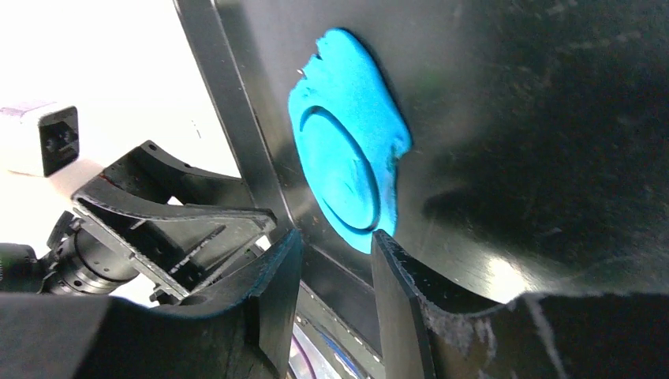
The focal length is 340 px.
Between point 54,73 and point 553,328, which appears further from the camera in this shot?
point 54,73

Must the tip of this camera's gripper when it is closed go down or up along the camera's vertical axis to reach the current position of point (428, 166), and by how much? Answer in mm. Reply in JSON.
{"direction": "up", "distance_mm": 28}

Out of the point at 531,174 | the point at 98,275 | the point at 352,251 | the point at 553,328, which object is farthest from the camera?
the point at 98,275

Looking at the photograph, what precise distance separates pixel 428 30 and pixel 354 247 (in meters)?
0.14

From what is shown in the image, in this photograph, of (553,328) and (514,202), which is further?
(514,202)

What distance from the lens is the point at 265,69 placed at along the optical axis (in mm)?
214

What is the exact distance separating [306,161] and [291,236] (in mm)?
81

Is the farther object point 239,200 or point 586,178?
point 239,200

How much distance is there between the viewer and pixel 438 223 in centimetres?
13.5

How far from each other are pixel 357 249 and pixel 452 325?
0.545 ft

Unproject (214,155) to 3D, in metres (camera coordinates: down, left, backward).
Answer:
(-0.057, 0.187, -0.516)

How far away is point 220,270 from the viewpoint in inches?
9.80

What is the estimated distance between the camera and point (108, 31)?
634mm

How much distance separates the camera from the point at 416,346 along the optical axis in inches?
2.50

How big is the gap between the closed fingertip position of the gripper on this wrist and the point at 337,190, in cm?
4.2

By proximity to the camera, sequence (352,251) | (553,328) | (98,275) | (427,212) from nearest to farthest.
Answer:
(553,328) < (427,212) < (352,251) < (98,275)

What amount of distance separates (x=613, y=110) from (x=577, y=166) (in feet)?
0.05

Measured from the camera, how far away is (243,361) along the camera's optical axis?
62mm

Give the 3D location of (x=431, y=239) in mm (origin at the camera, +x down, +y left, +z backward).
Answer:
(19, -39, -143)

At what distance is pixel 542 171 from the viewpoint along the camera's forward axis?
8.9 cm

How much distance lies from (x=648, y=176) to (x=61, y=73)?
2.678 feet

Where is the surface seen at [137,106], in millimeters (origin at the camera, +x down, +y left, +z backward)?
(-174, 403, -682)

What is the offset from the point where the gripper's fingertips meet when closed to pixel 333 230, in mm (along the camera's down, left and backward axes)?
(6, 2, -81)

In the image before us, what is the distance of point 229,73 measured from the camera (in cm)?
25.8

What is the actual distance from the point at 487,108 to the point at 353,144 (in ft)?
0.23

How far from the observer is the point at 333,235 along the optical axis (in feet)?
0.78

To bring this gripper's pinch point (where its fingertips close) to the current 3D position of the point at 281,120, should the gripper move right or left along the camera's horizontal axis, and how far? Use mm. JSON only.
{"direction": "left", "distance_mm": 37}
